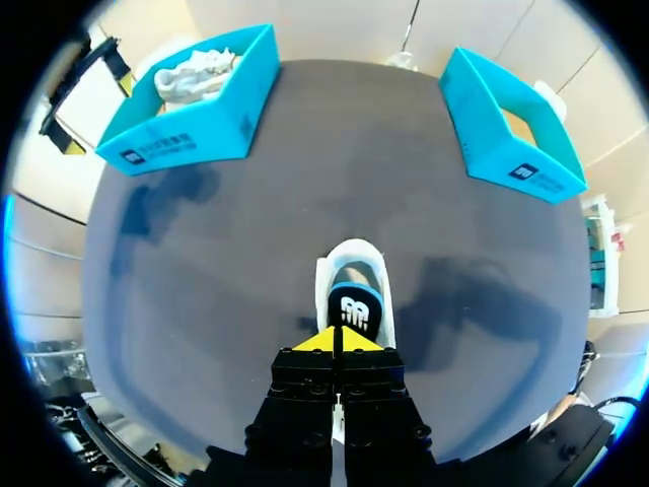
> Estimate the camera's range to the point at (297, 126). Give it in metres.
0.338
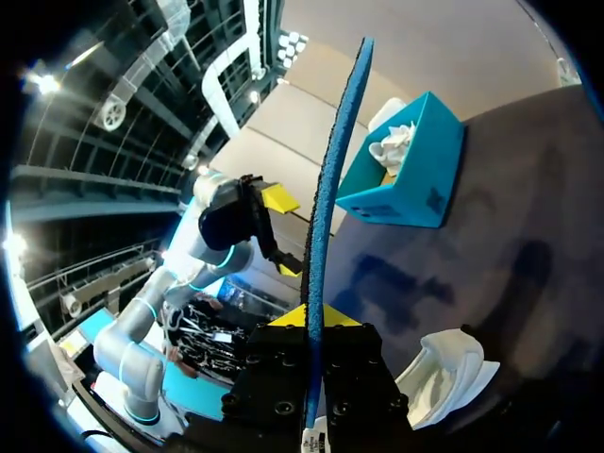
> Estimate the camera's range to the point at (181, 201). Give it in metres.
5.412
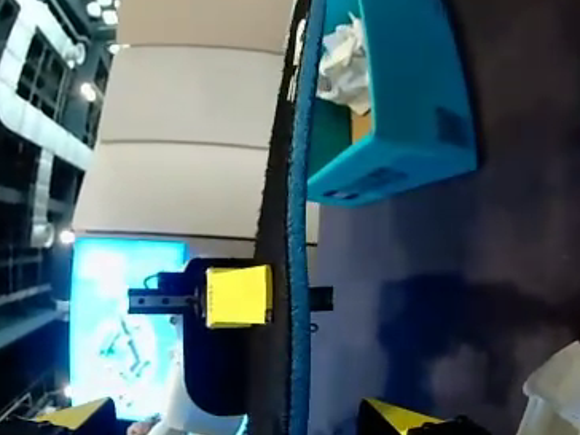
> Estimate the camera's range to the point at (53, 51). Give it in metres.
4.407
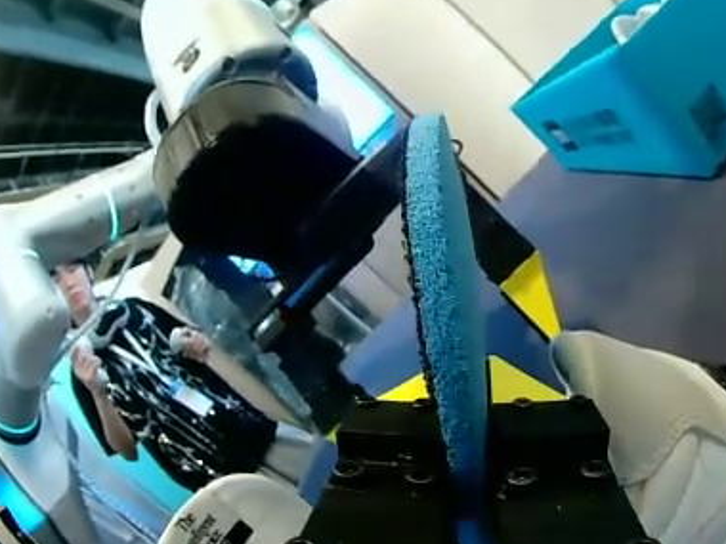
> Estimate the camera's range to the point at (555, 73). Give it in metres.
0.533
